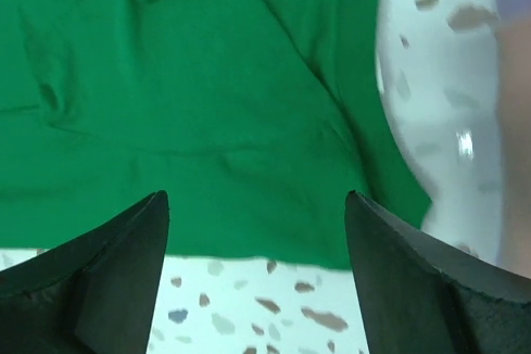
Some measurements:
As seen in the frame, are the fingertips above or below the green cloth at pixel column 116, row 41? In the frame, the fingertips are below the green cloth at pixel column 116, row 41.
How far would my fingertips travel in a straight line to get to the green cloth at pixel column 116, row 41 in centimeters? Measured from the fingertips, the green cloth is 17.1 cm away.
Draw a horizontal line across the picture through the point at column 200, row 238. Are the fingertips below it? No.
